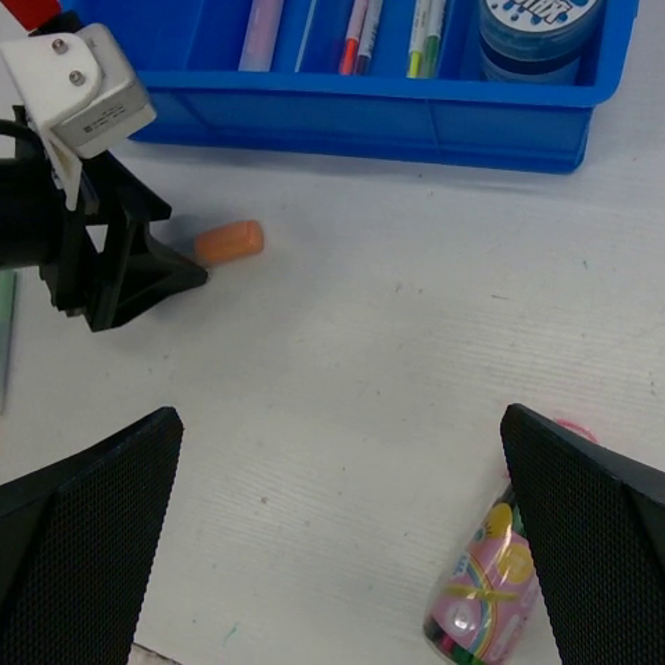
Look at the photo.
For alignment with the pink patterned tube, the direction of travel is right.
